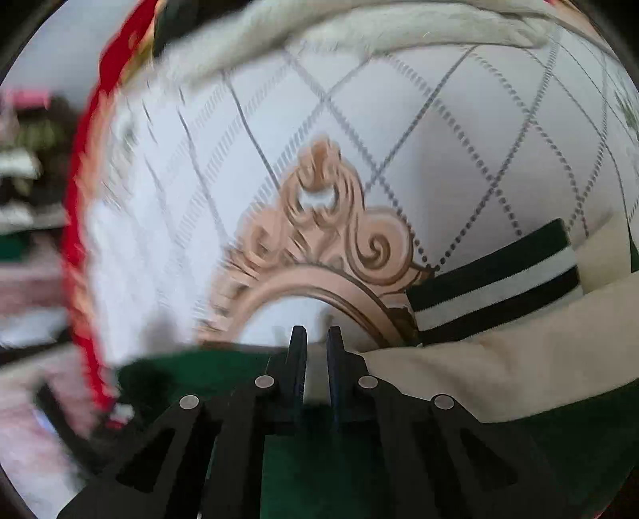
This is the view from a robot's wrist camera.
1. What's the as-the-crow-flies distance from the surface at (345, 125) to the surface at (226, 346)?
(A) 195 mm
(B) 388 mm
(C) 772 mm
A
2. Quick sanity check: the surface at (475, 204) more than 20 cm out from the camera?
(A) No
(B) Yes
A
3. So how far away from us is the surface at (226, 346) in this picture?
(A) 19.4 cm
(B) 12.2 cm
A
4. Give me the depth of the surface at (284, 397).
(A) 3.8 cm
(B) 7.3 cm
B
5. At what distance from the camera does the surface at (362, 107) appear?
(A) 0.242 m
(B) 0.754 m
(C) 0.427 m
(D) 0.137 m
D
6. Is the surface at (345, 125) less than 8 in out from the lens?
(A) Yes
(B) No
A
